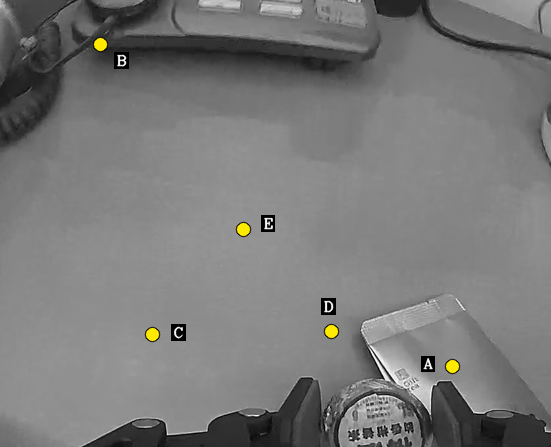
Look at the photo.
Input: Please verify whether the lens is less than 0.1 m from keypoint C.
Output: Nope
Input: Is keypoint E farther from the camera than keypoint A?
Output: Yep
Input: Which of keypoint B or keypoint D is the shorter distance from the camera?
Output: Keypoint D
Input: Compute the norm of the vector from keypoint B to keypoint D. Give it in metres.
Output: Around 0.189 m
